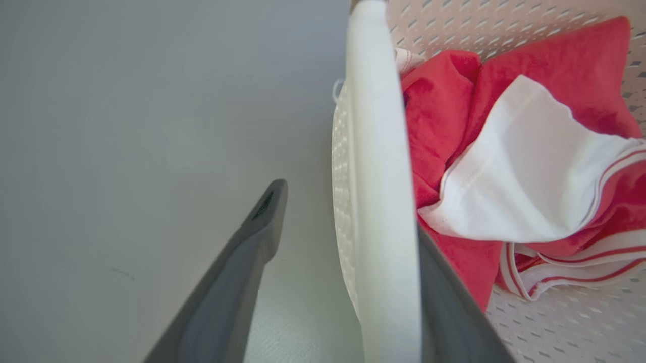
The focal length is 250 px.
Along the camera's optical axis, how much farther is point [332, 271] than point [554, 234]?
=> About 76 mm.
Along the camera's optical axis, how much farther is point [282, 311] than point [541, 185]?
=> About 70 mm.
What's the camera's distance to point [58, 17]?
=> About 172 mm.
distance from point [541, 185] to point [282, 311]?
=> About 199 mm.
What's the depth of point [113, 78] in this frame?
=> About 179 mm.
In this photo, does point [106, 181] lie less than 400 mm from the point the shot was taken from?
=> Yes.
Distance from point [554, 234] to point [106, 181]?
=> About 294 mm.
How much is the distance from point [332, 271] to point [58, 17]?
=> About 293 mm.
